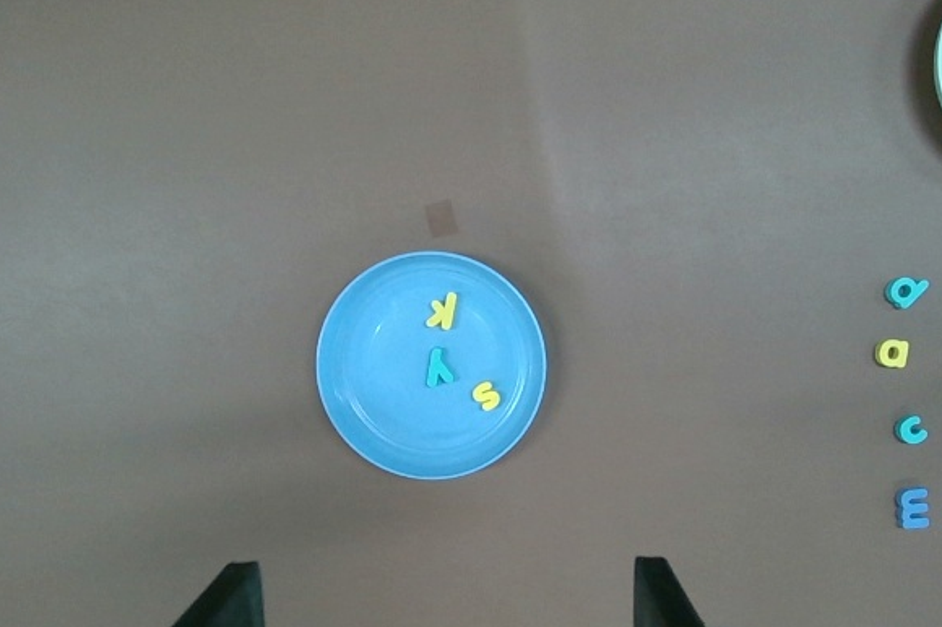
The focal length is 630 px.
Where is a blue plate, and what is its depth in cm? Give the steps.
Location: (423, 419)
Opposite edges: (317, 365), (544, 365)
Apparent span = 544 - 317 = 227 px
Actual span ≈ 19.7 cm
Depth = focal length × actual span / apparent span = 630 × 19.7 / 227 = 54.7 cm
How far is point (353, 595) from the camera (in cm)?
58.4
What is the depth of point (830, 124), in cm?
54.6
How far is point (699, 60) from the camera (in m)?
0.54
